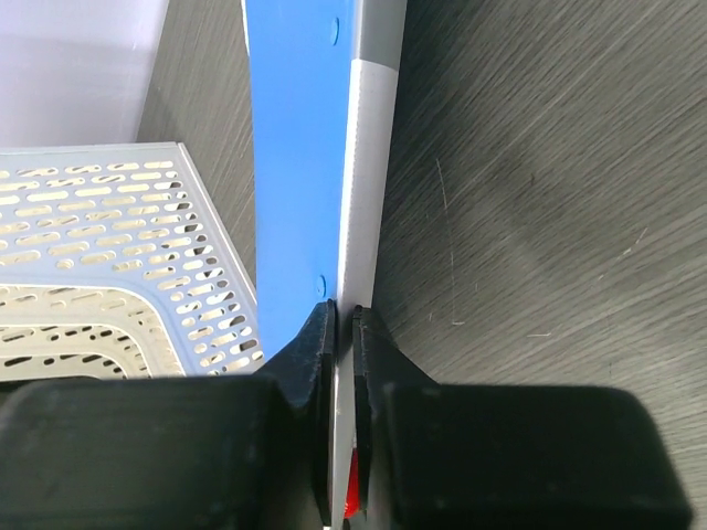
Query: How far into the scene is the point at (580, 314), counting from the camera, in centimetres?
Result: 20.4 cm
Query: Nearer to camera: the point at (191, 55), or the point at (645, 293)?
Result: The point at (645, 293)
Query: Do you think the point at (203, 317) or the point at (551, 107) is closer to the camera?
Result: The point at (551, 107)
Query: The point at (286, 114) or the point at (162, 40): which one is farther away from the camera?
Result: The point at (162, 40)
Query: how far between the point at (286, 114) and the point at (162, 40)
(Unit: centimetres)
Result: 31.9 cm
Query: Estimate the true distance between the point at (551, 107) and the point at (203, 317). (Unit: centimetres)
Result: 29.6 cm
